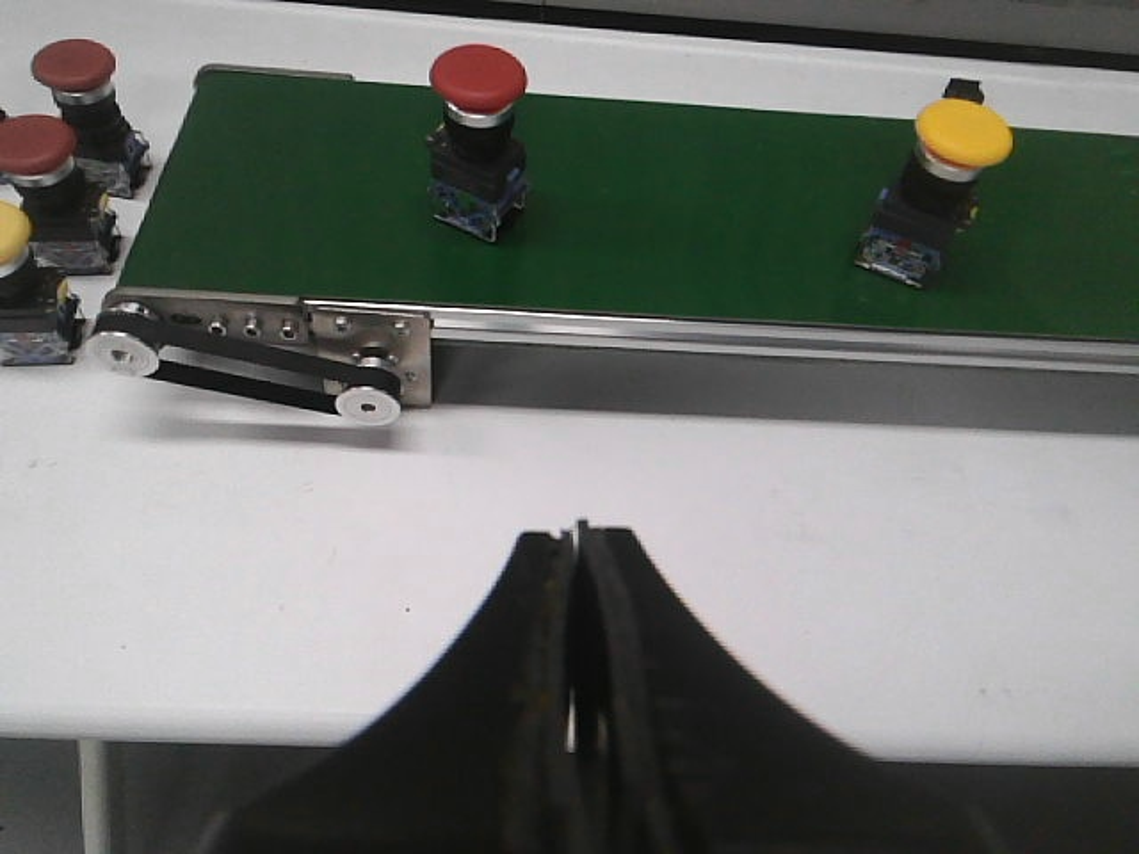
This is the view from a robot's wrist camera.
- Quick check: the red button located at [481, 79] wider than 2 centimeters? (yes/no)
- Yes
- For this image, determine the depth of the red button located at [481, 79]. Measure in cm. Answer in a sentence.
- The range from the camera to the red button located at [481, 79] is 34.0 centimeters.
